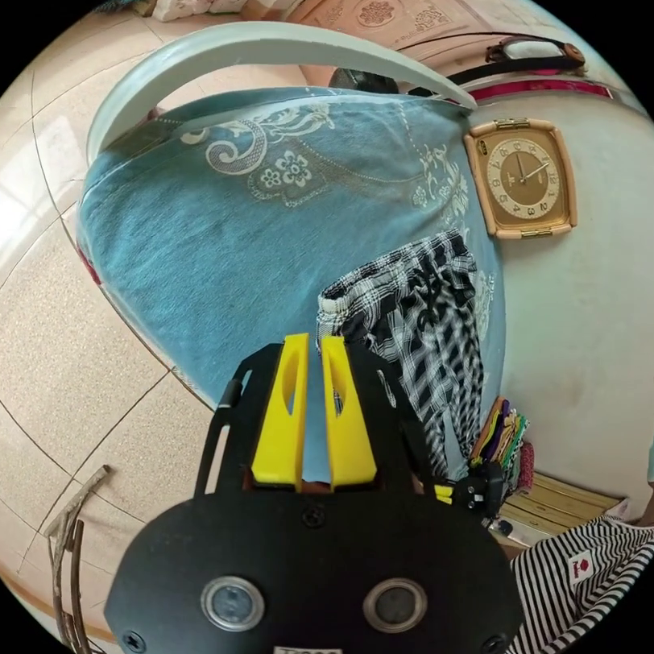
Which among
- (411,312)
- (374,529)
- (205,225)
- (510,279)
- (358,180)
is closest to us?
(374,529)

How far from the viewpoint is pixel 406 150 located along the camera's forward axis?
13.52 inches

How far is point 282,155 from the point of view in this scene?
209 mm

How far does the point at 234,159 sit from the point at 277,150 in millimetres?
53

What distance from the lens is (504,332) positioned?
1.009 metres

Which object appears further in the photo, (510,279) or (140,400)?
(510,279)

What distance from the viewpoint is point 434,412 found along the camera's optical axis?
52.5 centimetres

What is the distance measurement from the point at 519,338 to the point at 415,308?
1.096 m

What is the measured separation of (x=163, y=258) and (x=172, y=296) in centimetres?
3.5

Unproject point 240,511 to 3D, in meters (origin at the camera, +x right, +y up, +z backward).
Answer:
(-0.022, -0.047, -0.042)

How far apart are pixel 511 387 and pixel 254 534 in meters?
1.722

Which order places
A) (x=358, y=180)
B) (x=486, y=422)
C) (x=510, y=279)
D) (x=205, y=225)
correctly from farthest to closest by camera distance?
(x=486, y=422)
(x=510, y=279)
(x=358, y=180)
(x=205, y=225)

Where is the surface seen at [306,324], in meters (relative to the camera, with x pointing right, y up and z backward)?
(-0.023, 0.003, -0.257)

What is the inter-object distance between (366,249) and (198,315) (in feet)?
0.748

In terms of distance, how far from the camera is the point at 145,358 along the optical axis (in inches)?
23.91

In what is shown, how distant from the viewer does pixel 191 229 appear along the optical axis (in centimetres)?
16.9

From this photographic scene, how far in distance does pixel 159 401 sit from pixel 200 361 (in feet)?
2.296

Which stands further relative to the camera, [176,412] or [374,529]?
[176,412]

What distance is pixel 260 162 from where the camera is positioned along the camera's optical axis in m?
0.196

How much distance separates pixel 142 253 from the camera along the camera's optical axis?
5.77 inches

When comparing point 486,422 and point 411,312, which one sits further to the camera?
point 486,422

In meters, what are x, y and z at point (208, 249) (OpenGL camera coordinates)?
(-0.107, 0.072, -0.182)

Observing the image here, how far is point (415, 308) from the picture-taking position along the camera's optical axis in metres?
0.387
